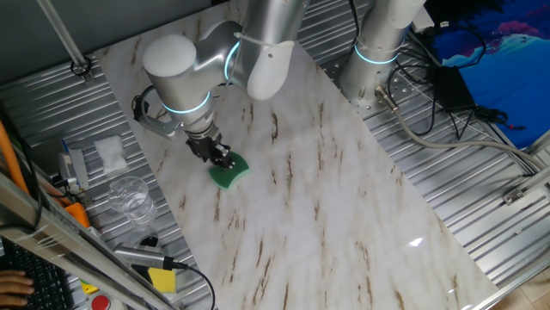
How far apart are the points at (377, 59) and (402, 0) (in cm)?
21.1
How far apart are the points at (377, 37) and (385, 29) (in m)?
0.03
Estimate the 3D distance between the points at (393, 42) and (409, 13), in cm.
9.6
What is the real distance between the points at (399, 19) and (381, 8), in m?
0.05
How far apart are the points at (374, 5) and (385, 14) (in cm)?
4.1
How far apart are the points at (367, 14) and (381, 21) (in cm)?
5.4
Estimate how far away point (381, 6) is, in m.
0.93
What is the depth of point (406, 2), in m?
0.89
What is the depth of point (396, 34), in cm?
99.3
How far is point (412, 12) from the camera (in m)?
0.94
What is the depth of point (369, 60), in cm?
108.1
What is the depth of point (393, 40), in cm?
101.1
